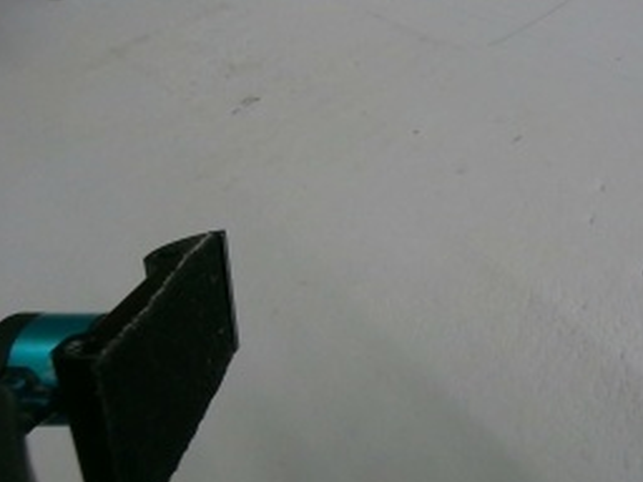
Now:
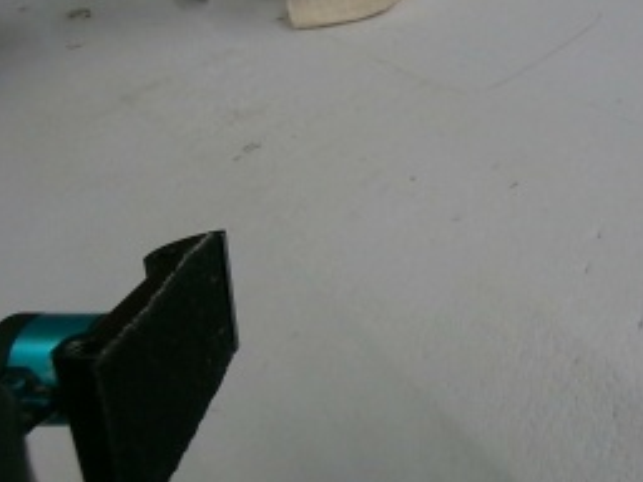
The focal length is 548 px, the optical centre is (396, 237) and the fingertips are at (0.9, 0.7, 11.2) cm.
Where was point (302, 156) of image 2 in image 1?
[302, 109]
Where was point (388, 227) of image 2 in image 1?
[391, 179]
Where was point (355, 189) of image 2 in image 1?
[357, 142]
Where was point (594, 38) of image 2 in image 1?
out of view
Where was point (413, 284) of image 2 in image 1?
[419, 235]
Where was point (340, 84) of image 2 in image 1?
[338, 38]
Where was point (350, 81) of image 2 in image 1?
[348, 36]
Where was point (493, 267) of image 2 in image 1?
[499, 218]
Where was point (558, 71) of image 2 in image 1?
[558, 29]
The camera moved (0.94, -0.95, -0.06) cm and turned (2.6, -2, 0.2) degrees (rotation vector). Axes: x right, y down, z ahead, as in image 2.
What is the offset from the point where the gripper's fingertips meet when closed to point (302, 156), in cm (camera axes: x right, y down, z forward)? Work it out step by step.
In image 1: (302, 109)
Lens distortion: small
With the camera's turn undone = (302, 109) rotated by (-2.6, 2, -0.2) degrees = (322, 136)
Parallax in x = 322 − 302 = 20 px
Pixels from centre = 322 − 396 = -74 px
Depth = (focal length × move right − pixels from centre × move ahead) / parallax = (548 × 0.94 − (-74) × (-0.06)) / 20 = (515.12 − 4.44) / 20 = 510.68 / 20 = 25.5 cm
Right of the camera = (x − centre x) × depth / focal length = (302 − 396) × 25.5 / 548 = -4.4 cm
Down from the camera = (y − centre y) × depth / focal length = (156 − 237) × 25.5 / 548 = -3.8 cm
From the fingertips = (right, down, depth) − fingertips = (-4.4, -3.8, 25.5) − (0.9, 0.7, 11.2) = (-5.3, -4.5, 14.3) cm
Would the fingertips close on that exact spot? no
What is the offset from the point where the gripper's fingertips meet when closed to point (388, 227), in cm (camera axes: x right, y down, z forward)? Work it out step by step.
In image 1: (391, 179)
Lens distortion: small
With the camera's turn undone = (391, 179) rotated by (-2.6, 2, -0.2) degrees = (410, 204)
Parallax in y = 204 − 227 = -23 px
Pixels from centre = 204 − 237 = -33 px
Depth = (focal length × move down − pixels from centre × move ahead) / parallax = (548 × (-0.95) − (-33) × (-0.06)) / (-23) = (-520.6 − 1.98) / (-23) = -522.58 / (-23) = 22.7 cm
Right of the camera = (x − centre x) × depth / focal length = (388 − 396) × 22.7 / 548 = -0.3 cm
Down from the camera = (y − centre y) × depth / focal length = (227 − 237) × 22.7 / 548 = -0.4 cm
From the fingertips = (right, down, depth) − fingertips = (-0.3, -0.4, 22.7) − (0.9, 0.7, 11.2) = (-1.2, -1.1, 11.5) cm
Would the fingertips close on that exact spot? no
